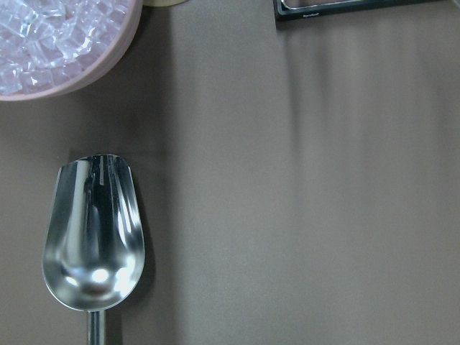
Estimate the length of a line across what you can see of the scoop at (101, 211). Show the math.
True span ≈ 15.0 cm
Edges: (83, 310), (112, 155)
Span in the image = √((112 - 83)² + (310 - 155)²) = 158 px
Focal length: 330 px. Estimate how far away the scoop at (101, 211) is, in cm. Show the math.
Distance from the camera = focal length × true span / span in the image = 330 × 15.0 / 158 = 31.3 cm
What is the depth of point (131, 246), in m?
0.327
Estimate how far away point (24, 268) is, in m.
0.351
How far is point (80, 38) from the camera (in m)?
0.264
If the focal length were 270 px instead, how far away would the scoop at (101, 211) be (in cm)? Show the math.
Distance from the camera = focal length × true span / span in the image = 270 × 15.0 / 158 = 25.6 cm
